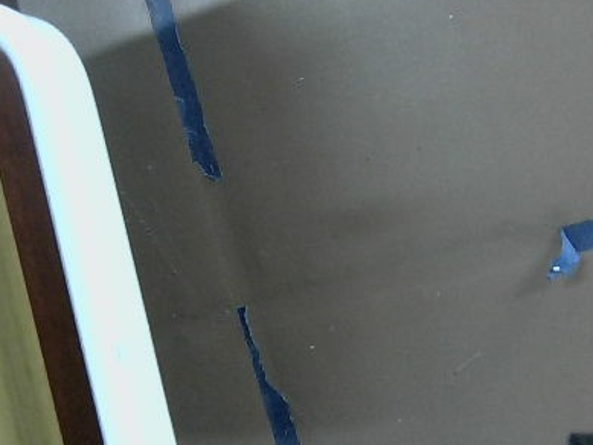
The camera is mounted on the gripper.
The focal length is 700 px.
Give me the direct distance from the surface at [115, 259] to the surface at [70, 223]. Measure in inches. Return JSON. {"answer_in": 0.4}
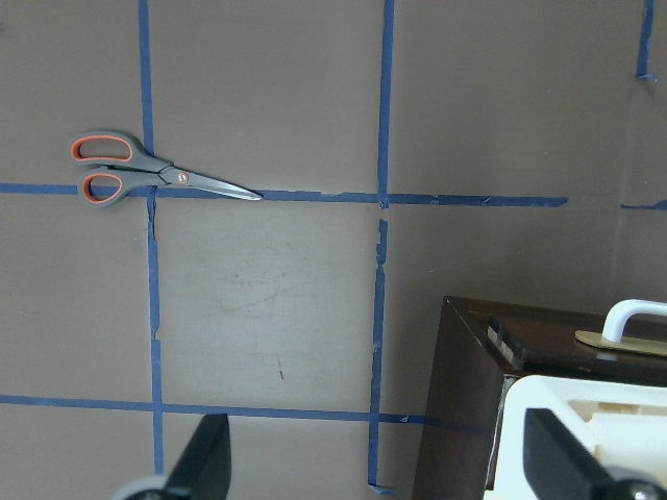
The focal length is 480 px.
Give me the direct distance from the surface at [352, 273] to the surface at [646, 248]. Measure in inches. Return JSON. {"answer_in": 11.8}
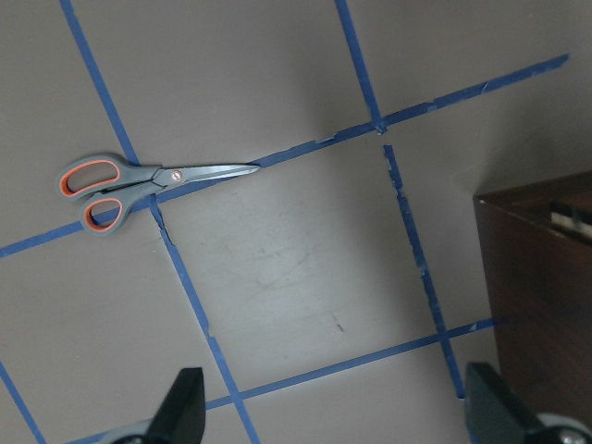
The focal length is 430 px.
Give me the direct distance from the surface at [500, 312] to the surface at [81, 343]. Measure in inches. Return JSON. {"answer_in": 17.5}
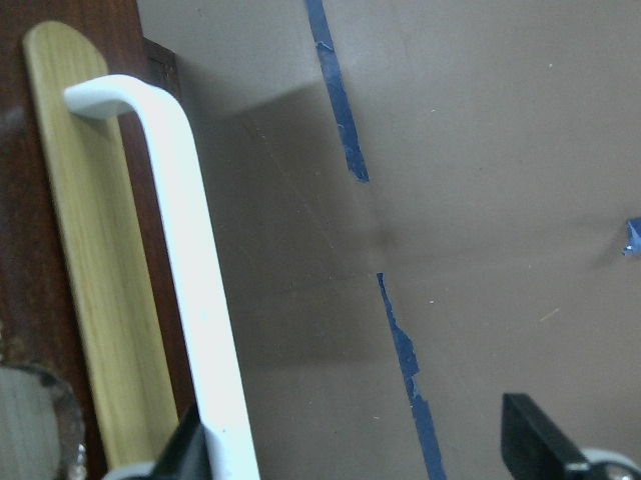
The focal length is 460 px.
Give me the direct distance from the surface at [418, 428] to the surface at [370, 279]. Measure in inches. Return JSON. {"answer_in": 3.5}
